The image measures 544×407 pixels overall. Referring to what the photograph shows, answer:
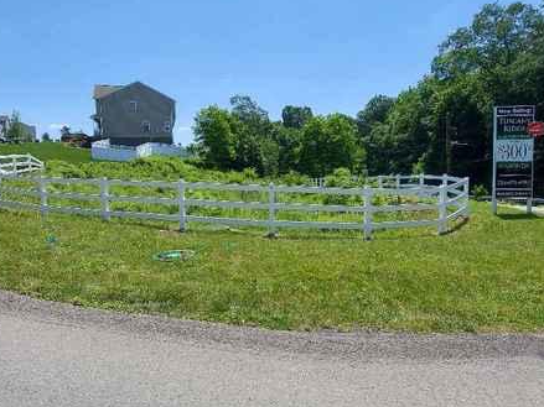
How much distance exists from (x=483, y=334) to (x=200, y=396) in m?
3.25

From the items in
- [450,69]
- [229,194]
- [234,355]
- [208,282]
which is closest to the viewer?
[234,355]

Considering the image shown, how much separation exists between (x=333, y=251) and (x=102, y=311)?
14.5 ft

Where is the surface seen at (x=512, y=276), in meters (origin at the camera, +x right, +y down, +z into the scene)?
(3.87, 1.18, 6.65)

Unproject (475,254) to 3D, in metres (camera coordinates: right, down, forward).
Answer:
(3.96, 0.99, 8.04)

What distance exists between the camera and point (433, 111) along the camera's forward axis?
47.8m

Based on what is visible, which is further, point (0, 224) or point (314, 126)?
point (314, 126)

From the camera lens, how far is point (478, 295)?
5.73 m

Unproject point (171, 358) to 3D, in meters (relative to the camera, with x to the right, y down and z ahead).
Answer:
(-0.95, 1.45, 3.77)

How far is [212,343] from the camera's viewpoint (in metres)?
4.11

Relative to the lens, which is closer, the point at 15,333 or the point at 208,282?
the point at 15,333

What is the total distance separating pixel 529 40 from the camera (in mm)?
38986

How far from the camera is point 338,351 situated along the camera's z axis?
4.04 metres

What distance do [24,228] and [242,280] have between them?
18.6 ft

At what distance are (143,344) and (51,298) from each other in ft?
6.26

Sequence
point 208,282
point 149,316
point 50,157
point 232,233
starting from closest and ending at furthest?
point 149,316, point 208,282, point 232,233, point 50,157

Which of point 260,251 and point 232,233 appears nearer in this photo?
point 260,251

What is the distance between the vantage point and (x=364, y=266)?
6.72 meters

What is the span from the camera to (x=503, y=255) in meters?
8.04

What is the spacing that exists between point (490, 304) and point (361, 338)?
85.2 inches

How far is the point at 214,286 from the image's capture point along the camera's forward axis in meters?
5.60

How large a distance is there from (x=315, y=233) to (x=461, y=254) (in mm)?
3279

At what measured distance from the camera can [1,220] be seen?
9.26m
